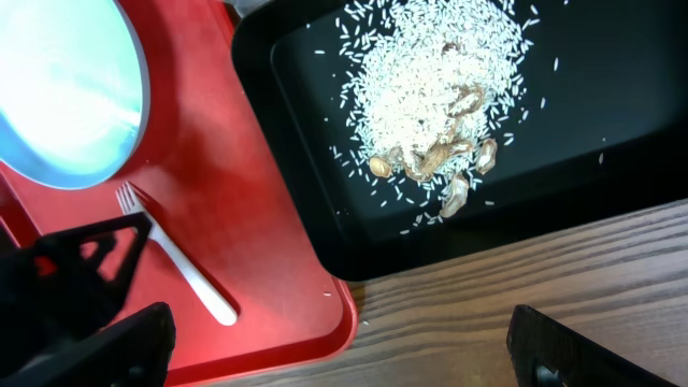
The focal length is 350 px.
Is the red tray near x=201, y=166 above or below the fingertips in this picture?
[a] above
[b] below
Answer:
[a] above
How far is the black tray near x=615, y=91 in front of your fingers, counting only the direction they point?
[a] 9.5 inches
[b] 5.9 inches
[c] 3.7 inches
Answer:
[b] 5.9 inches
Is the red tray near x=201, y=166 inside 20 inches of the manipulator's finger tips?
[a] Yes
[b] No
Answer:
[a] Yes
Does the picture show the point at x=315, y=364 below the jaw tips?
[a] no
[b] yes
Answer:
[b] yes
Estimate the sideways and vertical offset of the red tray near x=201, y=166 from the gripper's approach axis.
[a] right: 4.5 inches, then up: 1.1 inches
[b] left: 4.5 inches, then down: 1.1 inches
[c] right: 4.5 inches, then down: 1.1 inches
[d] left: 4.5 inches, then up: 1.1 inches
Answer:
[b] left: 4.5 inches, then down: 1.1 inches
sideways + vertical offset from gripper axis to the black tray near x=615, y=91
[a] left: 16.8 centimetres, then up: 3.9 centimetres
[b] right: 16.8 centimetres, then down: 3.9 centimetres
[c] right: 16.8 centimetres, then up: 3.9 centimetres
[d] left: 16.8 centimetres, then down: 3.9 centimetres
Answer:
[c] right: 16.8 centimetres, then up: 3.9 centimetres
